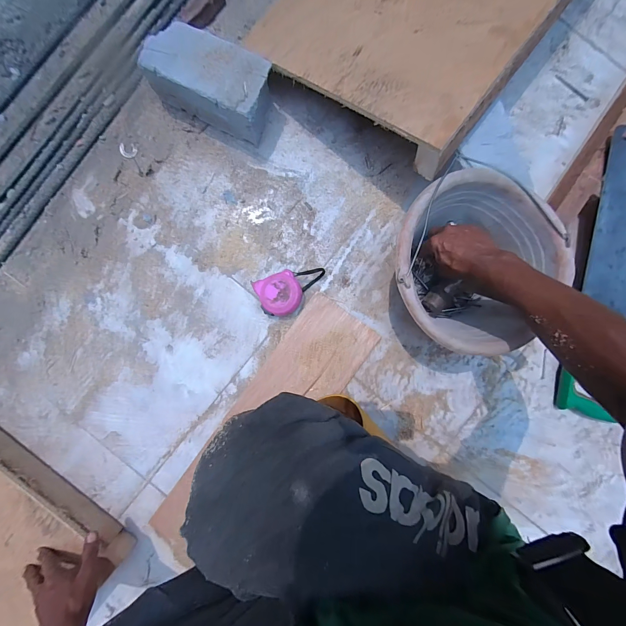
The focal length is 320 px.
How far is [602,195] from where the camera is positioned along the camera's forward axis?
1.796ft

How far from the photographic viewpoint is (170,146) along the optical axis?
616 millimetres

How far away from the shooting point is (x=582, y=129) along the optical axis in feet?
2.054

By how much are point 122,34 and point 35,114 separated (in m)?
0.230

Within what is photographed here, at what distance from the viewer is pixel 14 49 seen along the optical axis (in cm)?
61.8

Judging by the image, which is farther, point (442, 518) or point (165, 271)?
point (165, 271)

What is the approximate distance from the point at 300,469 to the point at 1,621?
0.725 meters

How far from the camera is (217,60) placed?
518 millimetres

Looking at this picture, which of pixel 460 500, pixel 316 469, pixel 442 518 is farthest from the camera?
pixel 460 500

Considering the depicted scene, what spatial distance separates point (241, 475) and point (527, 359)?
61.5 centimetres

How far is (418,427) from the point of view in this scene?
607 millimetres

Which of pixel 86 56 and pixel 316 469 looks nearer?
pixel 316 469

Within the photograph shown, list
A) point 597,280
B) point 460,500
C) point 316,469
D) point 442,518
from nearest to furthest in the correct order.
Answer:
1. point 316,469
2. point 442,518
3. point 460,500
4. point 597,280

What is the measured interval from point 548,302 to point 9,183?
90.9 cm

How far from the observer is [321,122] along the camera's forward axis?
61.9cm

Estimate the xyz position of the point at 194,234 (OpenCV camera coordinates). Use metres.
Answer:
(-0.229, -0.153, 0.615)

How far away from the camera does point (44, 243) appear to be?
1.997ft

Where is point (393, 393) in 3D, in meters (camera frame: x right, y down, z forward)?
(0.154, 0.154, 0.607)

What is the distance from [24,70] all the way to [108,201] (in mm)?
311

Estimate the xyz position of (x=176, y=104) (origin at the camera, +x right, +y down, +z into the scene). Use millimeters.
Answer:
(-263, -400, 610)

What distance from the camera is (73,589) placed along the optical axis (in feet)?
1.494

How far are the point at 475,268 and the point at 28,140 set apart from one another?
84.2 cm

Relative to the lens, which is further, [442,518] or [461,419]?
[461,419]
